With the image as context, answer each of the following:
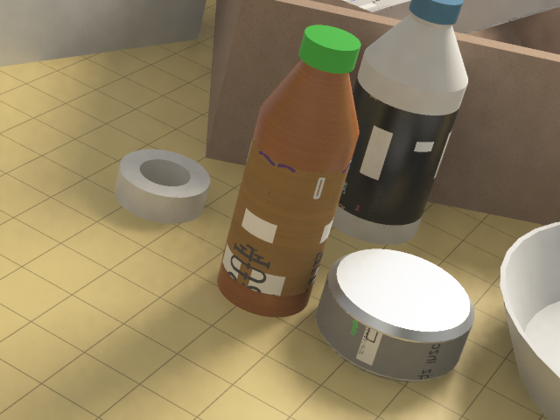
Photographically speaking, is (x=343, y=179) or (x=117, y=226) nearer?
(x=343, y=179)

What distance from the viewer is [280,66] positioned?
2.672 feet

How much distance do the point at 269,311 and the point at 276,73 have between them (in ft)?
0.60

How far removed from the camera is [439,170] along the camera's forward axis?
0.86m

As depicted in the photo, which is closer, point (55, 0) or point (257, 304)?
point (257, 304)

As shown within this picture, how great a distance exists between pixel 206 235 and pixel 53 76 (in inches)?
8.20

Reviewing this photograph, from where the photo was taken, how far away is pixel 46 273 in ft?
2.28

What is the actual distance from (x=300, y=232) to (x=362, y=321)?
0.06m

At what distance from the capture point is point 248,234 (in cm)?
68.8

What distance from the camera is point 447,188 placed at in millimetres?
864

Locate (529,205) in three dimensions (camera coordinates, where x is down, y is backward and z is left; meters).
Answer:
(-0.003, -0.872, -0.173)

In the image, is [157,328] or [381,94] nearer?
[157,328]

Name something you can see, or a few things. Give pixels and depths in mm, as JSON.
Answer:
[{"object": "can", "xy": [395, 315], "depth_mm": 675}]

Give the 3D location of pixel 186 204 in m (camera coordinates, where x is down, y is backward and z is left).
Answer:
(-0.003, -0.764, 0.057)

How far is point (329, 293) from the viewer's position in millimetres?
690

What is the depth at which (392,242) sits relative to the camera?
80.7 cm

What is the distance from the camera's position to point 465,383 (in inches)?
27.48

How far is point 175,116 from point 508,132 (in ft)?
0.76
